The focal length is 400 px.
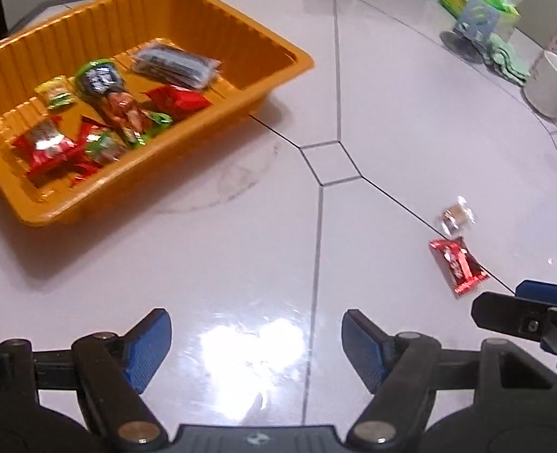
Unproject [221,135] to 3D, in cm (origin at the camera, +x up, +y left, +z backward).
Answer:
(8.3, 5.2, -35.9)

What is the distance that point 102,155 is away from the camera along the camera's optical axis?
29.4cm

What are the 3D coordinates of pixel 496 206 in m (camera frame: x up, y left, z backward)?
(0.021, -0.241, -0.398)

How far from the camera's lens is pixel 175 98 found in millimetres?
323

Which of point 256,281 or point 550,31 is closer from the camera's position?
point 256,281

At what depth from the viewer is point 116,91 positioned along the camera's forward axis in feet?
1.061

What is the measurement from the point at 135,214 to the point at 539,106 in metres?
0.619

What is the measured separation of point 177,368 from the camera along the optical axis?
246 mm

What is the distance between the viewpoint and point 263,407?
9.65 inches

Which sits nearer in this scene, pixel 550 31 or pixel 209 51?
pixel 209 51

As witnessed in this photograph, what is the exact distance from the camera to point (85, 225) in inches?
11.12

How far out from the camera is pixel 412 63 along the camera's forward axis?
514mm

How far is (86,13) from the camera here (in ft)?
1.073

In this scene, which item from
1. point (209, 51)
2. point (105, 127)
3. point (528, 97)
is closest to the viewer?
point (105, 127)

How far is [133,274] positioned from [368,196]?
0.702 feet

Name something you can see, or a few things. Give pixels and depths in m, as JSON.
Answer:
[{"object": "red wrapper", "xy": [457, 265], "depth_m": 0.324}, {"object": "orange tray", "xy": [276, 42], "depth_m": 0.345}, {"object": "brown sweet", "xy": [456, 214], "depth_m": 0.358}]

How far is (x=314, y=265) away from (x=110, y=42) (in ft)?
1.016

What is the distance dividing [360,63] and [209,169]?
27.0 cm
